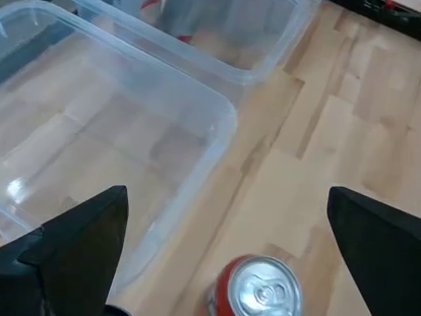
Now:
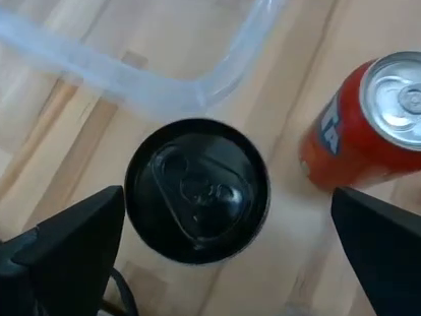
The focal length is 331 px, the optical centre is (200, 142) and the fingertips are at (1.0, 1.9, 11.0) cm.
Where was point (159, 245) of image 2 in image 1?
out of view
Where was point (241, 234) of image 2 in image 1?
out of view
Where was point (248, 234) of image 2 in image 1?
out of view
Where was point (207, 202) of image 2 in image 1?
out of view
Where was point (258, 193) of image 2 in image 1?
out of view
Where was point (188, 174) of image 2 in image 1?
out of view
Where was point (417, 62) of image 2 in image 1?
[272, 264]
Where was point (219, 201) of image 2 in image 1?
out of view
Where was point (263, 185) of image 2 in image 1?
out of view
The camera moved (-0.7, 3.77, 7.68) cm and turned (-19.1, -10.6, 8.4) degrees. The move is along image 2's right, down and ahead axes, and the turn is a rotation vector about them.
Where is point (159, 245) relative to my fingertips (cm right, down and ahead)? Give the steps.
Same point in image 1: out of view, so can't triangulate
Depth by eye ~ 11.7 cm
Right of the camera = (x - centre x) * depth / focal length = (159 - 200) * 11.7 / 331 = -1.4 cm
Down from the camera = (y - centre y) * depth / focal length = (245 - 142) * 11.7 / 331 = 3.6 cm
Offset = (right, down, depth) - fingertips = (-1.4, 3.6, 11.7) - (1.0, 1.9, 11.0) = (-2.4, 1.7, 0.7) cm
If I closed now, would that point be between the fingertips? no
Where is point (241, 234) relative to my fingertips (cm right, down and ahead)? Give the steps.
Same point in image 1: out of view, so can't triangulate
Depth by eye ~ 11.7 cm
Right of the camera = (x - centre x) * depth / focal length = (241 - 200) * 11.7 / 331 = 1.4 cm
Down from the camera = (y - centre y) * depth / focal length = (234 - 142) * 11.7 / 331 = 3.3 cm
Offset = (right, down, depth) - fingertips = (1.4, 3.3, 11.7) - (1.0, 1.9, 11.0) = (0.4, 1.4, 0.7) cm
If I closed now, would that point be between the fingertips? maybe
